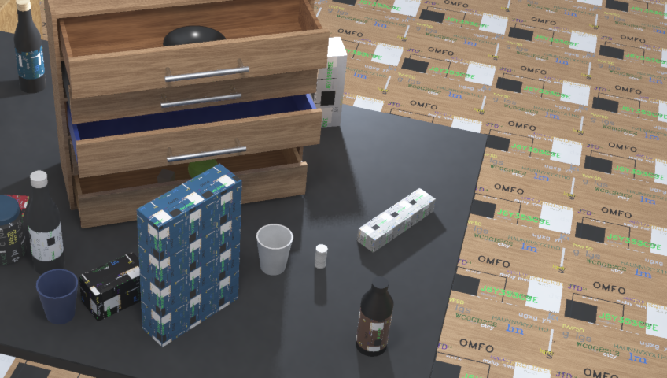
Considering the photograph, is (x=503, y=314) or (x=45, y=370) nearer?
(x=45, y=370)

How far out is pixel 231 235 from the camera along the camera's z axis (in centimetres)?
210.8

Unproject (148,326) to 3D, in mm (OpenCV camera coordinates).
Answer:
(-344, 255, 2141)

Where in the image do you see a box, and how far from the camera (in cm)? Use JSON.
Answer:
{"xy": [189, 253], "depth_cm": 204.1}

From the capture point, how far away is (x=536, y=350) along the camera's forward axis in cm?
343.2

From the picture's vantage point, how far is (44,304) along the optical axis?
212.1 centimetres

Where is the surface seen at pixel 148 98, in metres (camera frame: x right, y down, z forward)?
(-0.347, -0.169, 2.160)

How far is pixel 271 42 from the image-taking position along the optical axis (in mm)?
2103

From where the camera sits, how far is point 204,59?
6.827 ft

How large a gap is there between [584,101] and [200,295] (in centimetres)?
261.0

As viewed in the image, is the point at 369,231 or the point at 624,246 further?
the point at 624,246

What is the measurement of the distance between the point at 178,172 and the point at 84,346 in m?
0.50

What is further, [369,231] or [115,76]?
[369,231]

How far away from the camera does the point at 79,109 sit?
212.7cm

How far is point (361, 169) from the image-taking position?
2561 mm

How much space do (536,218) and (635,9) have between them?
1.50m

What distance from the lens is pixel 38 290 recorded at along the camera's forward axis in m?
2.11

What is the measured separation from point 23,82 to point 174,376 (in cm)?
92.2
